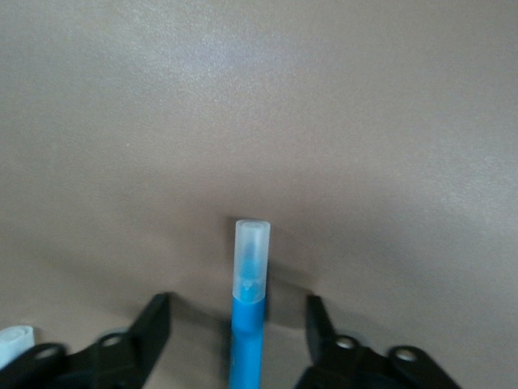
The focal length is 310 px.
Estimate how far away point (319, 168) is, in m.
0.140
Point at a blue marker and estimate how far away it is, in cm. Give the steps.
Location: (247, 324)
Opposite edges: (232, 304), (265, 305)
Span in the image = sqrt((265 - 232)**2 + (305 - 304)**2) = 33 px
Real span ~ 1.5 cm
Depth = focal length * real span / span in the image = 310 * 1.5 / 33 = 14.1 cm
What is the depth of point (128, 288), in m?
0.153
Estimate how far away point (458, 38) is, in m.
0.129
